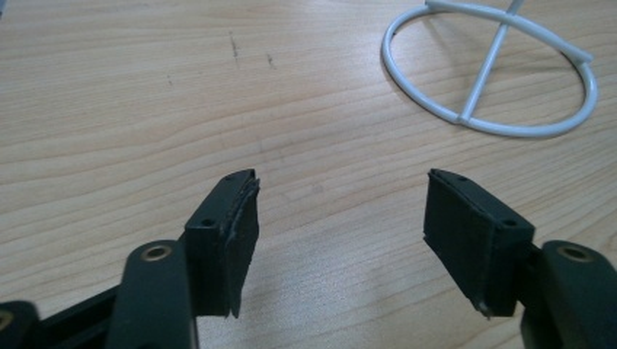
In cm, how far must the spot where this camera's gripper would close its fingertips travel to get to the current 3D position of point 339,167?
4.7

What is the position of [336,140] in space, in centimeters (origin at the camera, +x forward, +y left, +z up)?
(16.8, -1.6, 1.8)

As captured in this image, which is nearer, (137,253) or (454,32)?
(137,253)

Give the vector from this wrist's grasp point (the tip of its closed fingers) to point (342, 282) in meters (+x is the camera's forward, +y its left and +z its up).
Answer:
(0.014, -0.004, -0.037)

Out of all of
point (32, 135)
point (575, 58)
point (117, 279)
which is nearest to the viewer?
point (117, 279)

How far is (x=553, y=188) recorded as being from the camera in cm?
15.7

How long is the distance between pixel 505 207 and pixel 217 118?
14.3 centimetres

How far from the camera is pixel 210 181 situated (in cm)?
15.1

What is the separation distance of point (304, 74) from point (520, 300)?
16.4cm

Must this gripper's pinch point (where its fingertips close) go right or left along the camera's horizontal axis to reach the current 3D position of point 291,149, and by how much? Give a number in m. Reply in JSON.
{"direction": "left", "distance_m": 0.019}

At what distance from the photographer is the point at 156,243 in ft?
0.224

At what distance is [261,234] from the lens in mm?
137

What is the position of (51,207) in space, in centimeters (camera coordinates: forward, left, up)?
(14.0, 11.4, -1.5)

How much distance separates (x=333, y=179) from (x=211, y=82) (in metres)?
0.098

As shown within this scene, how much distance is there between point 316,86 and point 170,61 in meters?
0.094

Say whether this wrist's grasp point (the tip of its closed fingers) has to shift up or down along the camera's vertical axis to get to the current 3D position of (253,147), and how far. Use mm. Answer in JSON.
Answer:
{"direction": "up", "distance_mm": 20}

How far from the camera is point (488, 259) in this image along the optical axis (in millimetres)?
71

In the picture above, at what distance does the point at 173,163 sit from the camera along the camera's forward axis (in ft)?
0.511

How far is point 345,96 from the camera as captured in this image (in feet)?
0.614

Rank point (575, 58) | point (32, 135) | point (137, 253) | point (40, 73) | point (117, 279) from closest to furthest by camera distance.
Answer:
point (137, 253), point (117, 279), point (32, 135), point (40, 73), point (575, 58)

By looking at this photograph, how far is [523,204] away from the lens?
0.495ft

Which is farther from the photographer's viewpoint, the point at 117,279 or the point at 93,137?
the point at 93,137

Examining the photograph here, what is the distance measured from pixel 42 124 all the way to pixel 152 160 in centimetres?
6.8

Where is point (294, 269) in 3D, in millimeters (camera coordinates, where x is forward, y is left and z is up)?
(129, 5, -39)

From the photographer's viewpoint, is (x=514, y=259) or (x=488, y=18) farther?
(x=488, y=18)

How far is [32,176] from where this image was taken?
0.486 ft

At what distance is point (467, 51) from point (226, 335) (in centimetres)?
22.7
